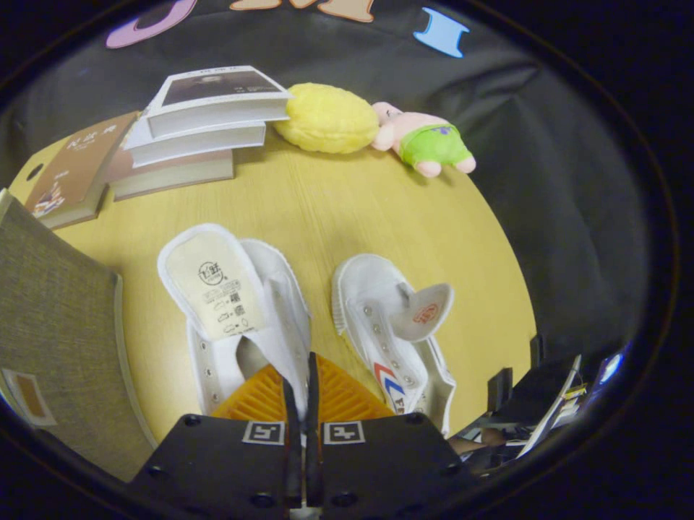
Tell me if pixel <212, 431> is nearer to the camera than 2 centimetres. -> No
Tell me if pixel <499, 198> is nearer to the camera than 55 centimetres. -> No
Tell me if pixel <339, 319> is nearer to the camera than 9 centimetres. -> No
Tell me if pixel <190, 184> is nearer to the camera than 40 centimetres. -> Yes
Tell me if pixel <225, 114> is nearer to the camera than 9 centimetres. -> No
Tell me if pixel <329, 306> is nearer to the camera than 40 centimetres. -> Yes
